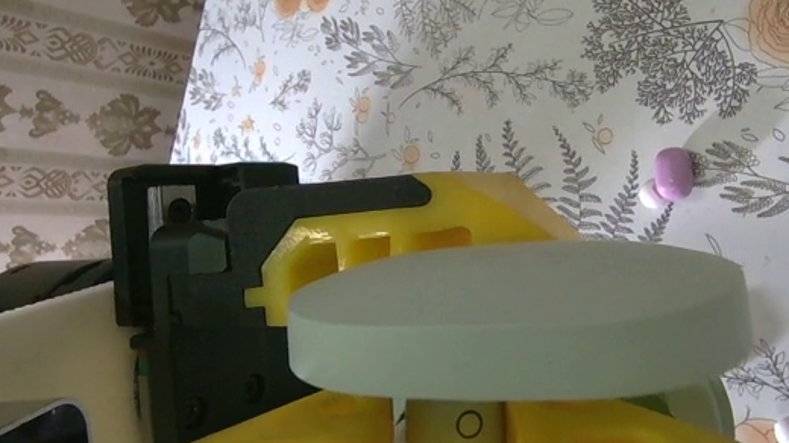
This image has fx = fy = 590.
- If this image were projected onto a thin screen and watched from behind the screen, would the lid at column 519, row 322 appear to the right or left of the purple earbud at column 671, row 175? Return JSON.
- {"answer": "right"}
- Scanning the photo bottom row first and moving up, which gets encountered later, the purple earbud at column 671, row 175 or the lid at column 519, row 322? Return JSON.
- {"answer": "the purple earbud"}
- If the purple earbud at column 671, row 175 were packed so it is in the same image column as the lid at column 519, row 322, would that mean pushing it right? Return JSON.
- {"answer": "no"}
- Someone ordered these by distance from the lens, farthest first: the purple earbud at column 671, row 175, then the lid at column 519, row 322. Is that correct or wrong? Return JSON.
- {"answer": "correct"}
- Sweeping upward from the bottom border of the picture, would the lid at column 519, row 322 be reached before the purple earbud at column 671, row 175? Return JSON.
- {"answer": "yes"}
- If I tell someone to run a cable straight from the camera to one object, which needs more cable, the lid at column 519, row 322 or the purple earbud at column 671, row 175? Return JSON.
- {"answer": "the purple earbud"}
